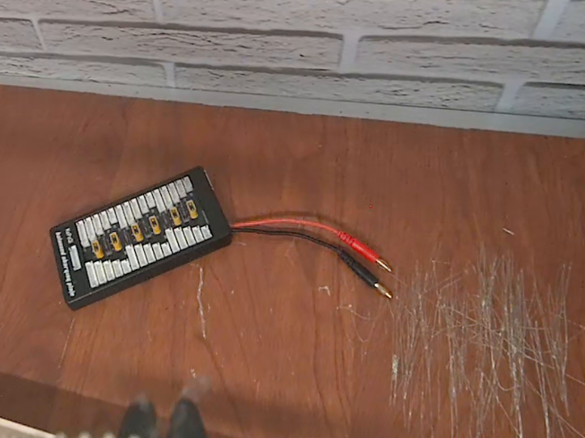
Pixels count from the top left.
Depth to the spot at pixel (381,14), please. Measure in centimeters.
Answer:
approx. 44.6 centimeters
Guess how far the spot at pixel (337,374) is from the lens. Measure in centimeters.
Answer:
approx. 42.8 centimeters
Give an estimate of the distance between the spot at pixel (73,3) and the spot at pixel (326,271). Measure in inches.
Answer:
approx. 12.1 inches
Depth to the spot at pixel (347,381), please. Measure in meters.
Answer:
approx. 0.426 meters
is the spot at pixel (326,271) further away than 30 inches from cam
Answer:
no
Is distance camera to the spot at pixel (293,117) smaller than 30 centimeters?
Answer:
no
